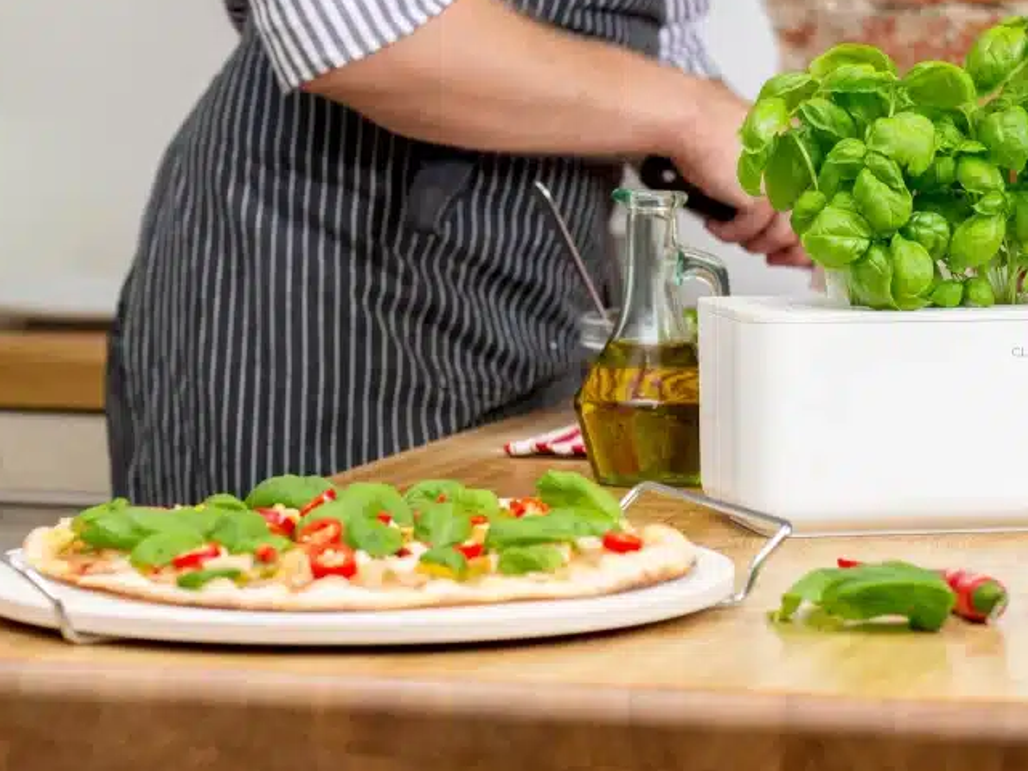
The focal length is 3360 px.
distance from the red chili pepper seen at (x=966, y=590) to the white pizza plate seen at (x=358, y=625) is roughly twenty-six centimetres
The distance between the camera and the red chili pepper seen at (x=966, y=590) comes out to one hundred forty-four centimetres.
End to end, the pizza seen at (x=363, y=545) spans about twenty-nine centimetres.
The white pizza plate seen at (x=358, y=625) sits one hundred thirty-seven centimetres from the camera.
